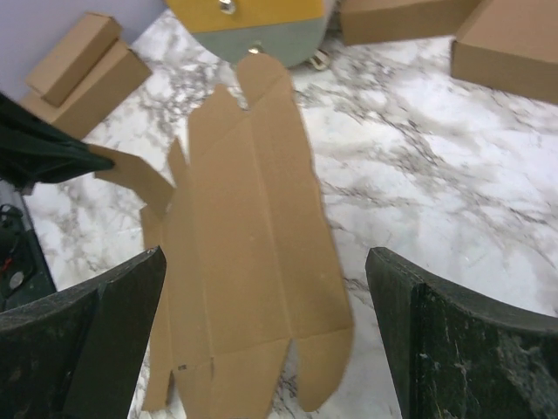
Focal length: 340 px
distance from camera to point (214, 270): 0.270 meters
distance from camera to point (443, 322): 0.083 meters
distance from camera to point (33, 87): 0.667 meters
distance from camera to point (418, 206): 0.360 meters
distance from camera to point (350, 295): 0.348 meters
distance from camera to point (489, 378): 0.065 meters
